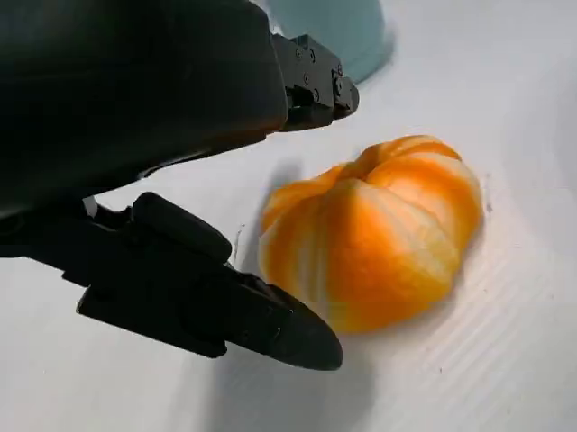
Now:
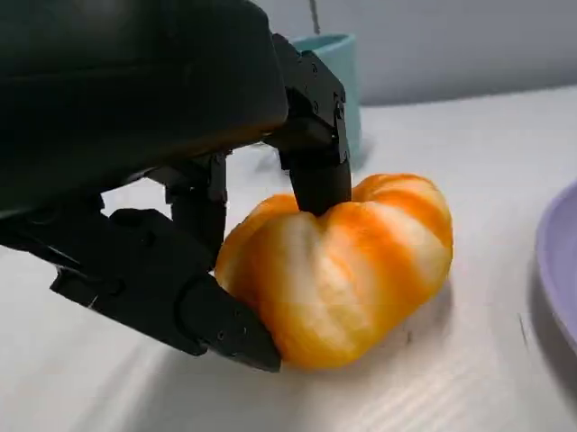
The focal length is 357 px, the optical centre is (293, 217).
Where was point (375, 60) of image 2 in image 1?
out of view
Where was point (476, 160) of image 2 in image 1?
[519, 29]
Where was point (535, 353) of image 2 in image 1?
out of view
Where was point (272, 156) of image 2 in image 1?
hidden
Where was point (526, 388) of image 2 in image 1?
out of view
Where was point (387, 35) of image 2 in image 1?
out of view
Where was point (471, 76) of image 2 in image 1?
out of view
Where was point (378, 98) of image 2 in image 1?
out of view
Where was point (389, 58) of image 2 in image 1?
out of view
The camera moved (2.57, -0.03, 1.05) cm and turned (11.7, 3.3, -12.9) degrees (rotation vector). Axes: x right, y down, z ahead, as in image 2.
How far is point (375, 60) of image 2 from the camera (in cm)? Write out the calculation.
In image 1: out of view, so can't triangulate
Depth by eye ≈ 36.9 cm
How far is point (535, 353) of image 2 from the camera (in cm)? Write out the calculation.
In image 1: out of view, so can't triangulate
Depth by eye ≈ 13.2 cm
